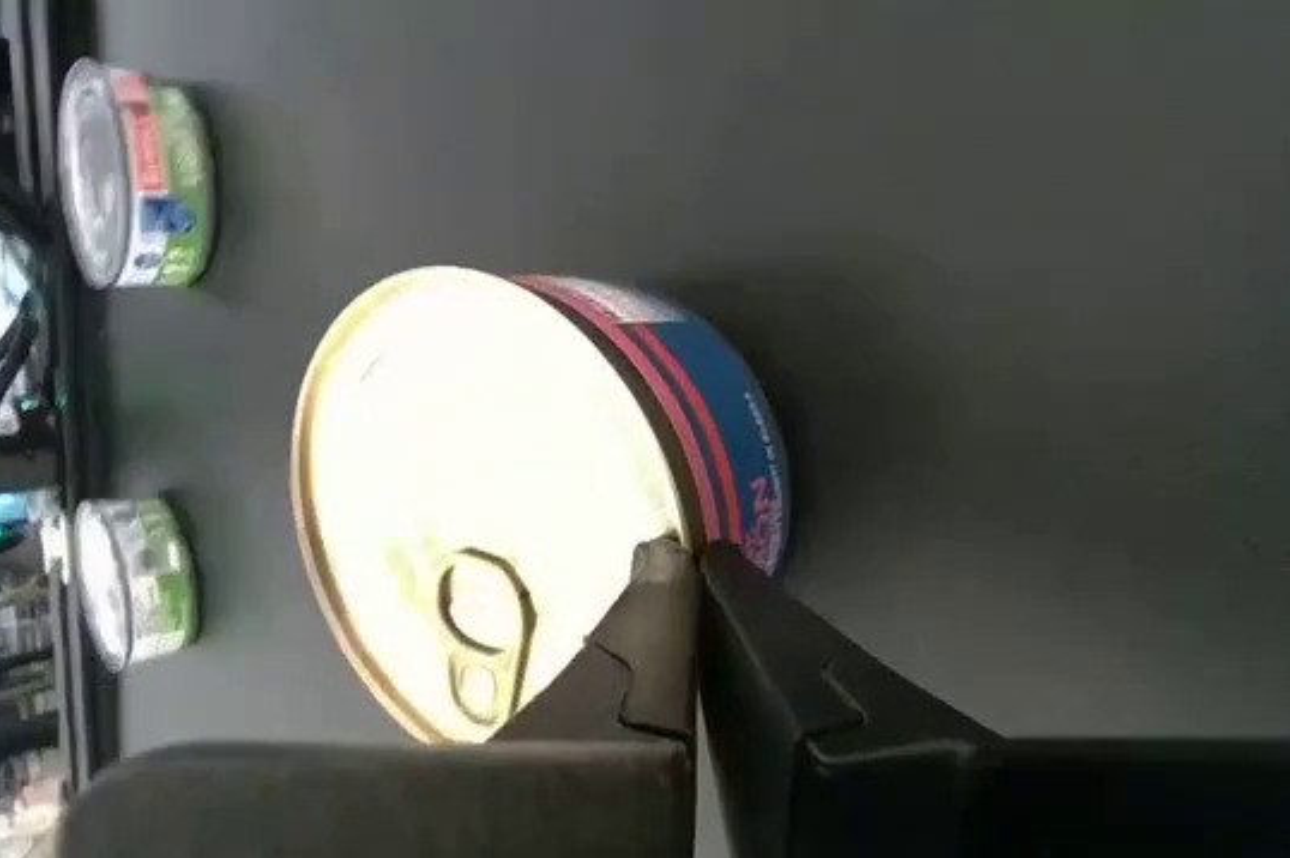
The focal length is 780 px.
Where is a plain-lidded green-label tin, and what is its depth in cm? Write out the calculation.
Location: (135, 156)
Endpoints: (136, 73), (136, 286)
Span in the image = 286 − 73 = 213 px
True span ≈ 8.0 cm
Depth = focal length × true span ÷ span in the image = 780 × 8.0 ÷ 213 = 29.3 cm
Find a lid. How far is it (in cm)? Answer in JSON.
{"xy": [487, 490], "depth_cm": 13.2}
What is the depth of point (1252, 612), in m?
0.094
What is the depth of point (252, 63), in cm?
26.6
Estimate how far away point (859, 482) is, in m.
0.128
